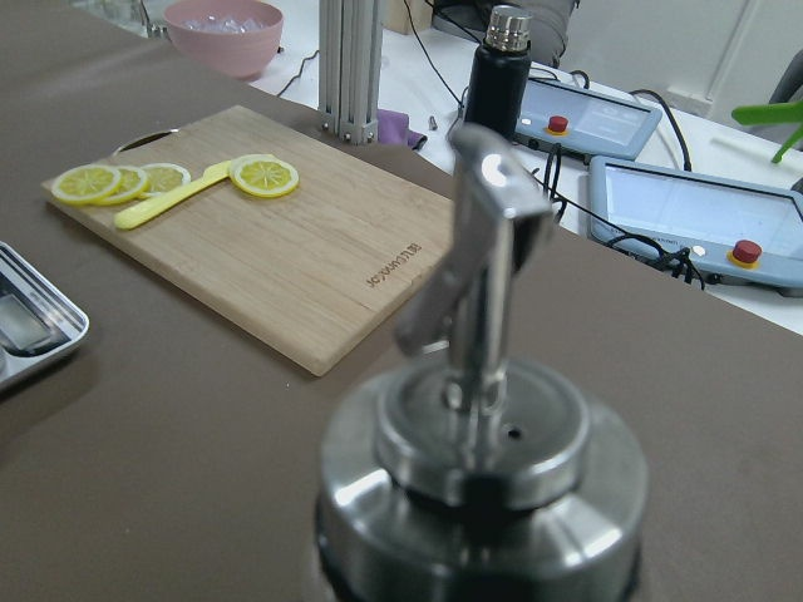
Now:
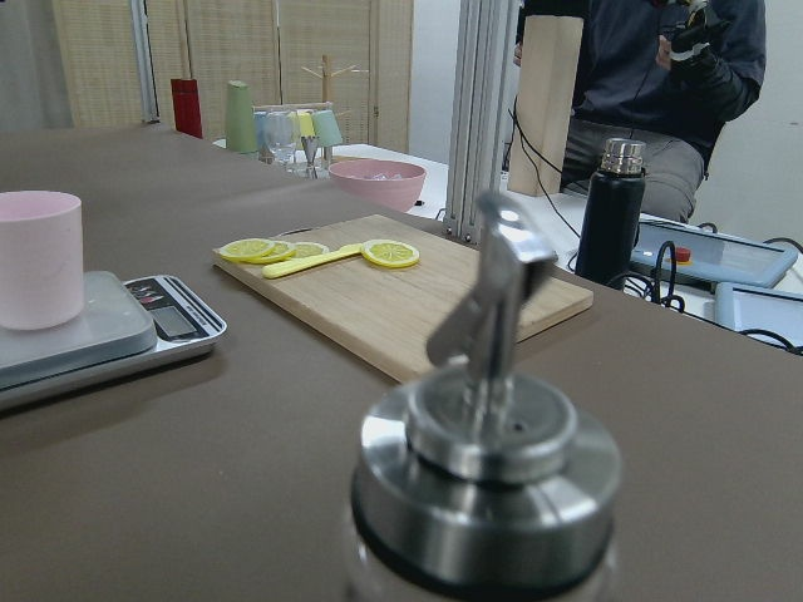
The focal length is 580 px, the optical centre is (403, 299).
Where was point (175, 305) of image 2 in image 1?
[14, 293]
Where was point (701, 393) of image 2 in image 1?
[591, 336]
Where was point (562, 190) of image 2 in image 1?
[433, 22]
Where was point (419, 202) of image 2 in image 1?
[278, 51]
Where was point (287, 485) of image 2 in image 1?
[206, 532]
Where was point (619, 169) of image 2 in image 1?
[504, 47]
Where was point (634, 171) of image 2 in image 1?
[520, 48]
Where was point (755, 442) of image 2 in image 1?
[638, 391]
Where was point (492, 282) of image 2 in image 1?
moved
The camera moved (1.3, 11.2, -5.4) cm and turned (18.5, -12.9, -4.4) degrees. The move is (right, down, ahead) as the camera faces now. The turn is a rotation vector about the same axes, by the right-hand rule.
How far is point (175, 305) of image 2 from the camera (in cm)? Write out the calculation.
Match in image 1: (14, 293)
Lens distortion: small
Corrected for the turn = (14, 293) rotated by (-18.5, 12.9, 4.4) degrees = (165, 453)
Parallax in y = 453 - 305 = 148 px
Pixels from centre = 453 - 299 = 154 px
Depth = (focal length * move down - pixels from centre * move ahead) / parallax = (580 * 11.2 - 154 * (-5.4)) / 148 = (6496 - (-831.6)) / 148 = 7327.6 / 148 = 49.5 cm
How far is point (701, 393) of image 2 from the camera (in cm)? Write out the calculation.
Match in image 1: (591, 336)
Lens distortion: small
Corrected for the turn = (591, 336) rotated by (-18.5, 12.9, 4.4) degrees = (763, 576)
Parallax in y = 576 - 393 = 183 px
Pixels from centre = 576 - 299 = 277 px
Depth = (focal length * move down - pixels from centre * move ahead) / parallax = (580 * 11.2 - 277 * (-5.4)) / 183 = (6496 - (-1495.8)) / 183 = 7991.8 / 183 = 43.7 cm
